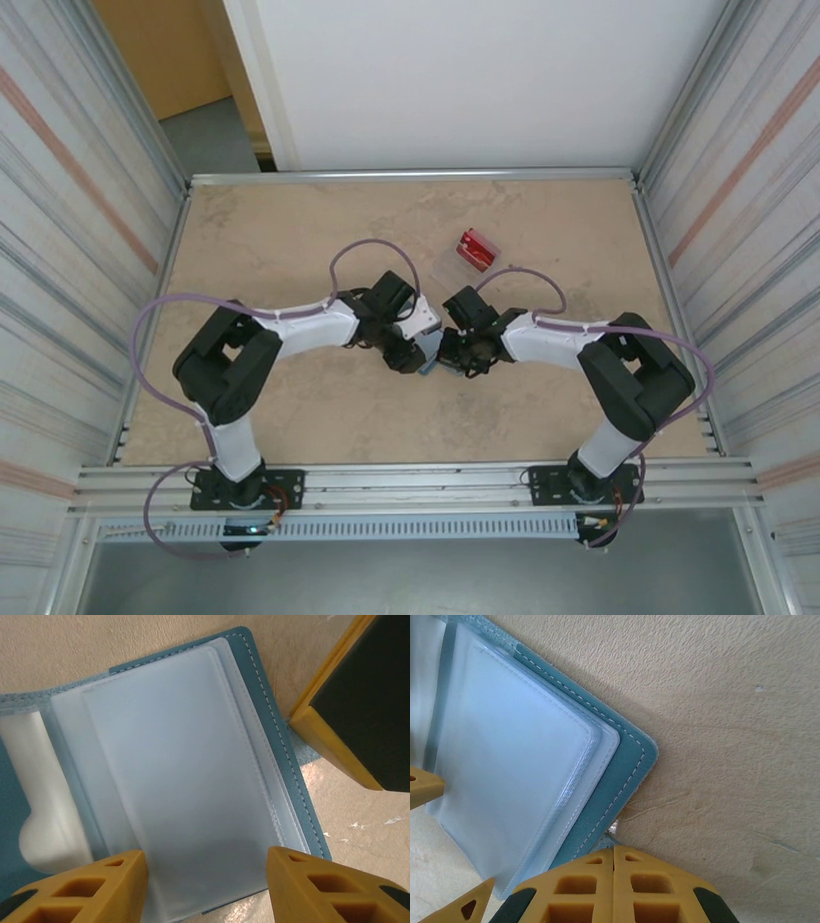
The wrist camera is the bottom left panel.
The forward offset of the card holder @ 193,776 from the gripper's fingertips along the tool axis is 0.018m.
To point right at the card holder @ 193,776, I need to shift 0.005m to the left and 0.026m up.
